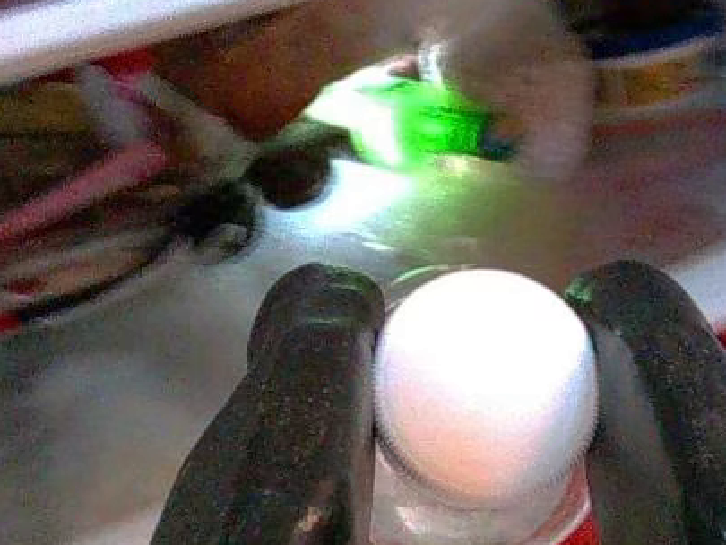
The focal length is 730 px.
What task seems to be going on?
Gripping an item with a round white top
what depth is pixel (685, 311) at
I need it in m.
About 0.080 metres
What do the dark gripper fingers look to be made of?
They look like they are made of black rubber or plastic.
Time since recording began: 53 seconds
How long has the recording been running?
It has been running for 53 seconds.
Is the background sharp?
No, the background is blurry and grainy.
